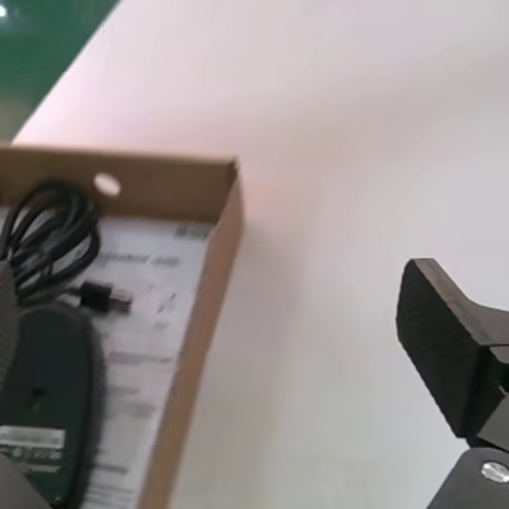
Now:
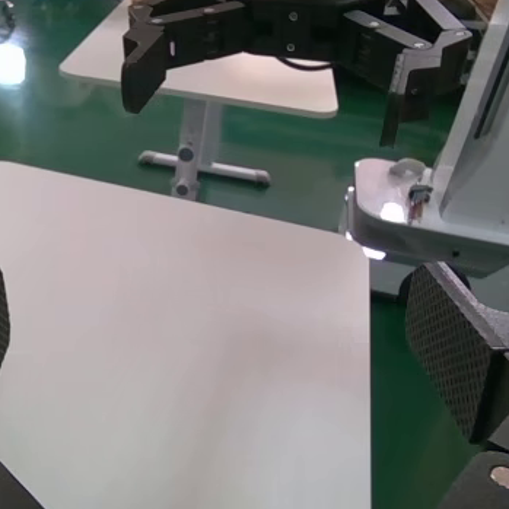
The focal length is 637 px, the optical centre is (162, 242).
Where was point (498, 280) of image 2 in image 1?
out of view
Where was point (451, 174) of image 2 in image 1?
out of view
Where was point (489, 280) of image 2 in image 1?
out of view
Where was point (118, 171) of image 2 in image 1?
out of view
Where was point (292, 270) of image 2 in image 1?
out of view
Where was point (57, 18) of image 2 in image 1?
out of view
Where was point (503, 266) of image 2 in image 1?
out of view
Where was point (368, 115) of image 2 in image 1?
out of view
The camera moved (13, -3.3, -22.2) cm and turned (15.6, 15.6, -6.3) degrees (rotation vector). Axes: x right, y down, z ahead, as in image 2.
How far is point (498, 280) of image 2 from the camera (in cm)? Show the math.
Same point in image 1: out of view, so can't triangulate
Depth: about 183.3 cm
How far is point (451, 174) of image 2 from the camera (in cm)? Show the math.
Same point in image 1: out of view, so can't triangulate
Depth: about 178.7 cm
